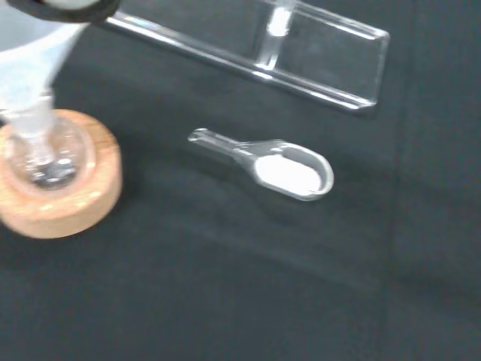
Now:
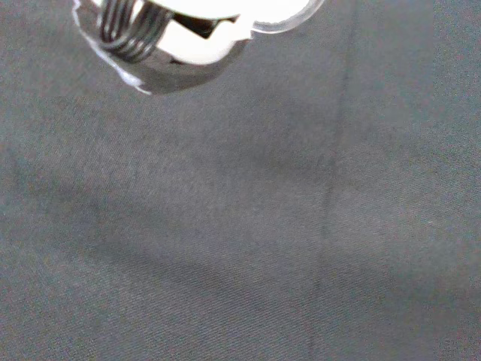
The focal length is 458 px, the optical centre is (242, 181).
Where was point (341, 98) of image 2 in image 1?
[394, 162]
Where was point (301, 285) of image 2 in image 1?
[374, 281]
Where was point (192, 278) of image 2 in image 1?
[315, 275]
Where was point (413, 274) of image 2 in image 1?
[438, 276]
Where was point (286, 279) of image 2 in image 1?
[365, 277]
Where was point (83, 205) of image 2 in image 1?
[253, 233]
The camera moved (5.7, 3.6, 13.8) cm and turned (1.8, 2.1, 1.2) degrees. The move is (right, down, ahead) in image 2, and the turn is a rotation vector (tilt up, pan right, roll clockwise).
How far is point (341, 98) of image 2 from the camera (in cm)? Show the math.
Match in image 1: (394, 162)
Lens distortion: small
With the camera's turn undone = (394, 162) rotated by (-1.8, -2.1, -1.2) degrees = (375, 174)
Shift in y = 174 - 98 = 76 px
Pixels from centre = 174 - 181 = -7 px
Depth = (focal length × move down - pixels from centre × move ahead) / shift = (458 × 3.6 - (-7) × 13.8) / 76 = (1648.8 - (-96.6)) / 76 = 1745.4 / 76 = 23.0 cm
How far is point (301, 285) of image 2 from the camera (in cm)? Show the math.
Match in image 1: (374, 281)
Lens distortion: small
With the camera's turn undone = (374, 281) rotated by (-1.8, -2.1, -1.2) degrees = (359, 292)
Shift in x = 359 - 301 = 58 px
Pixels from centre = 359 - 242 = 117 px
Depth = (focal length × move right - pixels from centre × move ahead) / shift = (458 × 5.7 - 117 × 13.8) / 58 = (2610.6 - 1614.6) / 58 = 996 / 58 = 17.2 cm
